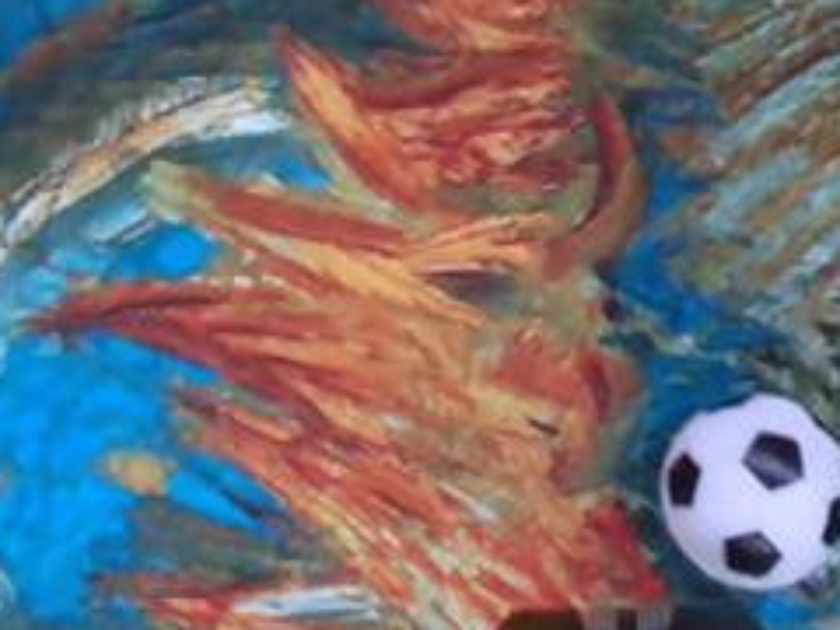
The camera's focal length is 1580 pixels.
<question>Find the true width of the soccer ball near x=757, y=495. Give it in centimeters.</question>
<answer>3 centimeters.</answer>
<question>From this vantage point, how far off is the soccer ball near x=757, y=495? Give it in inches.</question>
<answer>11 inches.</answer>
